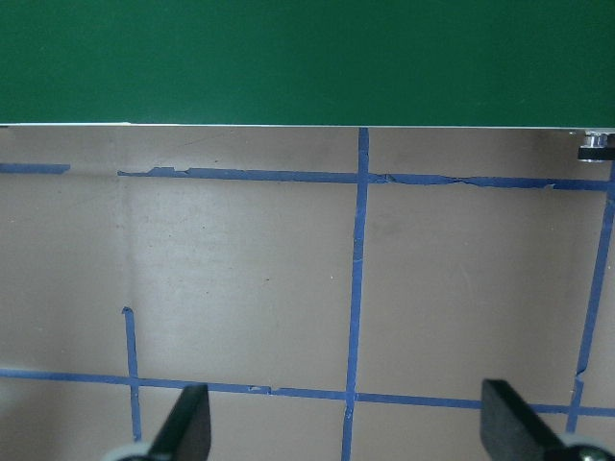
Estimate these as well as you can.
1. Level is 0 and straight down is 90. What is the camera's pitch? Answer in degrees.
77°.
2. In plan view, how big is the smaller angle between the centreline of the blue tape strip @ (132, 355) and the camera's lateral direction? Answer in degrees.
90°.
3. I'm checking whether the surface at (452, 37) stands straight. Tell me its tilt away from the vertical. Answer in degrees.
87°.
